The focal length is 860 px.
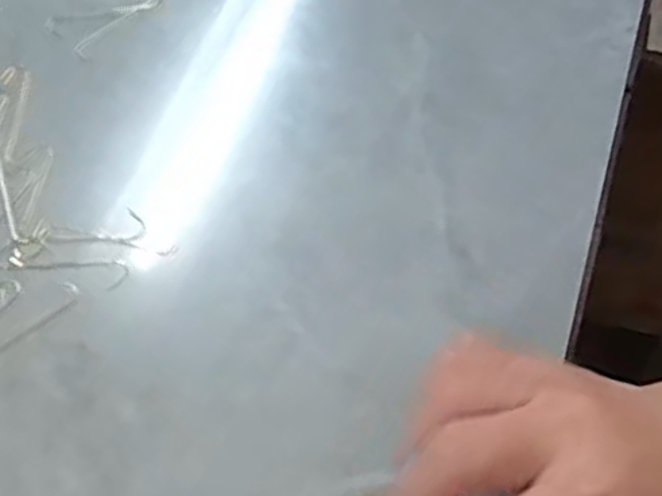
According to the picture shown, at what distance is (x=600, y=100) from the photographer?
43.1 cm

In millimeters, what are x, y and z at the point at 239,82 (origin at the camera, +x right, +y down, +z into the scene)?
(-49, -88, 452)

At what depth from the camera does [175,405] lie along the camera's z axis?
0.372m

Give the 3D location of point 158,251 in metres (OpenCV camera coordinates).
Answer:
(-0.080, 0.001, 0.403)

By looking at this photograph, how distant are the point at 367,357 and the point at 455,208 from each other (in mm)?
85

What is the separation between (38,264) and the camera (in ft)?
1.330

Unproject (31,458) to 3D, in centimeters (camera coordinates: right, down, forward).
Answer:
(-12.3, 8.6, 36.8)

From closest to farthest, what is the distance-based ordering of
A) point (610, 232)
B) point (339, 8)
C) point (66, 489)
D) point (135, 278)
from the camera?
point (66, 489)
point (135, 278)
point (339, 8)
point (610, 232)

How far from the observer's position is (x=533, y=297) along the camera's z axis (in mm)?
383

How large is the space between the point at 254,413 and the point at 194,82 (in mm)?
183

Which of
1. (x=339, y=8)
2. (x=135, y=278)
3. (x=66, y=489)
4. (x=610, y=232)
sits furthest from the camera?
(x=610, y=232)

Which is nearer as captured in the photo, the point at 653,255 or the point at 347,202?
the point at 347,202

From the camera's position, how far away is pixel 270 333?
383 millimetres

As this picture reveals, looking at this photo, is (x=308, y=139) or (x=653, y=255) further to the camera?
(x=653, y=255)

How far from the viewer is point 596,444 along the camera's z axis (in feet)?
0.899

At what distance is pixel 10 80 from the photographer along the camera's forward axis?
0.458 metres

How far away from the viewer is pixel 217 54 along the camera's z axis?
462 millimetres

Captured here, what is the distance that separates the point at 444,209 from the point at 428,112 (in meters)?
0.058

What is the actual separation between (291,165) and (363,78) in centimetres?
6.7

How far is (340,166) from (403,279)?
69 millimetres

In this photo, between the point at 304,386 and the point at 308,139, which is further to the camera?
the point at 308,139

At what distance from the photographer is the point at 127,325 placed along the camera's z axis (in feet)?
1.271

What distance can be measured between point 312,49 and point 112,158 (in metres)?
0.121
